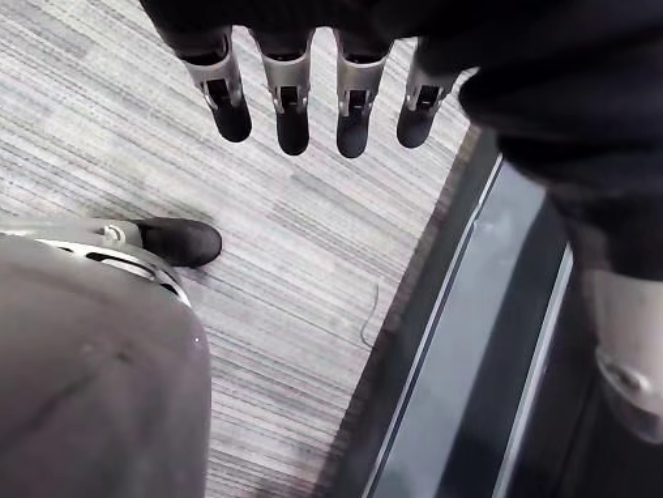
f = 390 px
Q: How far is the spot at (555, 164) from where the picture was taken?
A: 7.0 cm
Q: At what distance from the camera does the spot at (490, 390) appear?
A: 52.9 cm
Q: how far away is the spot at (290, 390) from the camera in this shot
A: 59.6 cm
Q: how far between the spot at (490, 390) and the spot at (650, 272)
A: 51.6 cm
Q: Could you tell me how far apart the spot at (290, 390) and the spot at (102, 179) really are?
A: 39.0 cm
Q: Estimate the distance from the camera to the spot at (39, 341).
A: 12.8 cm
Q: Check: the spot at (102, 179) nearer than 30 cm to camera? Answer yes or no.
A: no
